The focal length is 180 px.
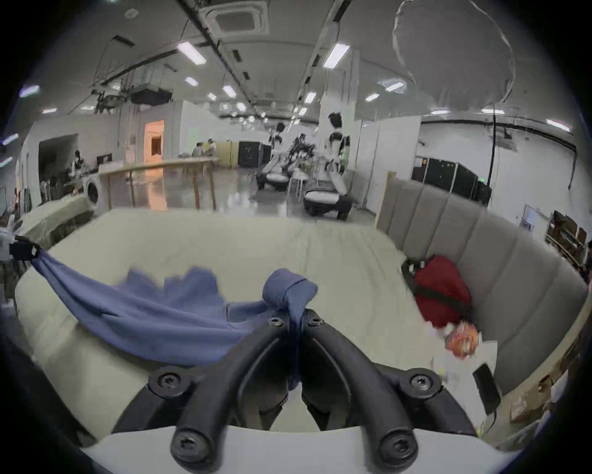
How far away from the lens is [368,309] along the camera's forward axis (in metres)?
0.429

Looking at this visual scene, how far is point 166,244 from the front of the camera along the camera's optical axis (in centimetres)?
59.2

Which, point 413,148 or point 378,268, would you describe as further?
point 413,148

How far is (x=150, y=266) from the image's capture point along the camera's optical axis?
453 mm

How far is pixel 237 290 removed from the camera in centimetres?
44.7

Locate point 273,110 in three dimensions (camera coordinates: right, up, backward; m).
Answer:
(-1.052, 5.932, -6.803)

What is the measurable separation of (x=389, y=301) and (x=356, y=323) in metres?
0.150

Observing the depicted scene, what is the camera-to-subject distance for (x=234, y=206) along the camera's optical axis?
8.522 feet

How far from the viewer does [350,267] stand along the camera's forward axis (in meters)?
0.614

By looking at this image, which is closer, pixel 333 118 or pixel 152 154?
pixel 333 118

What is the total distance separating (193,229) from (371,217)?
2719mm

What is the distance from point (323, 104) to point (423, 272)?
603.0 cm

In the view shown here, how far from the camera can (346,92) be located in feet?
13.874

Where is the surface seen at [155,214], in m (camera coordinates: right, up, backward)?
(-0.882, 0.144, -0.862)

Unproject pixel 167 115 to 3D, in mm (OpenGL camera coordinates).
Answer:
(-4931, 4681, -4424)

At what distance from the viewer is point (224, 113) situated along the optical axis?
6.299m

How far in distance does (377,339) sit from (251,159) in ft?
26.381

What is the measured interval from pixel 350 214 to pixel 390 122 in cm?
175.9

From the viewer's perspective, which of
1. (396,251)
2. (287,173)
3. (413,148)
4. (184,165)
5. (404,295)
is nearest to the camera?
(404,295)

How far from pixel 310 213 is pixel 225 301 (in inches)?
84.45

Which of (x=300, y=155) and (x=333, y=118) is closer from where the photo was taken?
(x=333, y=118)

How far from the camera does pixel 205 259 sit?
0.552m

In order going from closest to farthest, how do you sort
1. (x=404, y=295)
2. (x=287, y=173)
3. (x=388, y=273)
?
(x=404, y=295) < (x=388, y=273) < (x=287, y=173)
